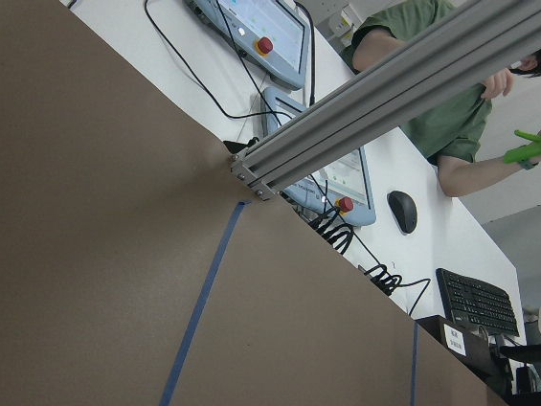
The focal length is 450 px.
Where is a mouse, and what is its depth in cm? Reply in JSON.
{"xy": [402, 205], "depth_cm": 105.6}
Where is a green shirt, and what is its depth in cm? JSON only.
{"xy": [448, 129], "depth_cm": 131.6}
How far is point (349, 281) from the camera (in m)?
0.66
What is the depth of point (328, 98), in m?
0.47
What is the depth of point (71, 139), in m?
0.42
